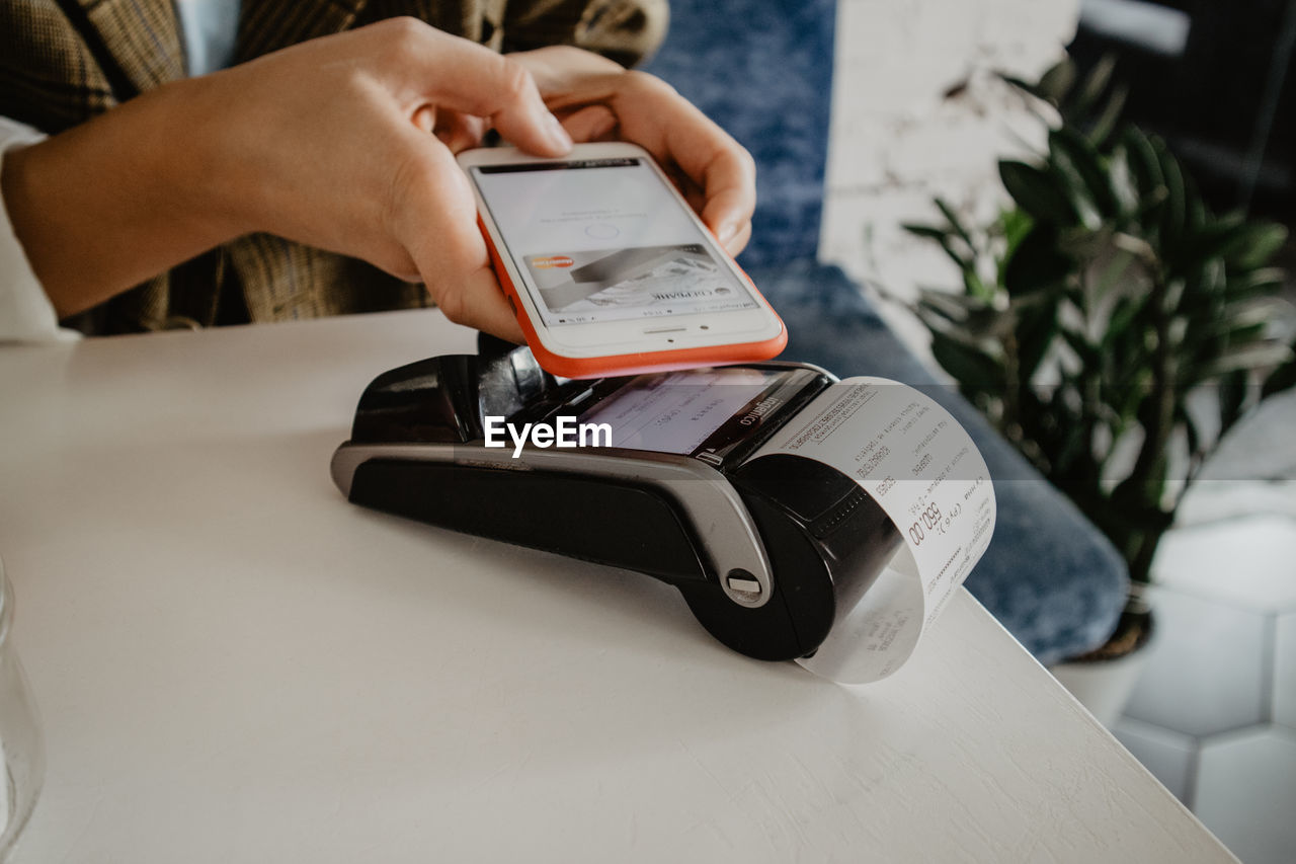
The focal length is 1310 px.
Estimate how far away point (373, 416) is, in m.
0.400
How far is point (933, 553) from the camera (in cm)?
33.5
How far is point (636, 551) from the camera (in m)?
0.354
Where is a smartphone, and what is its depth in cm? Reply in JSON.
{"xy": [615, 263], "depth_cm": 41.0}
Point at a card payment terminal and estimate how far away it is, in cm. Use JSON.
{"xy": [632, 481], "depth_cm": 34.7}
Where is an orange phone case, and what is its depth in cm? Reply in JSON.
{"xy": [638, 357], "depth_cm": 37.3}
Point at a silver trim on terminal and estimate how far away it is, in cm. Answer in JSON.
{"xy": [620, 465], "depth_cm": 34.8}
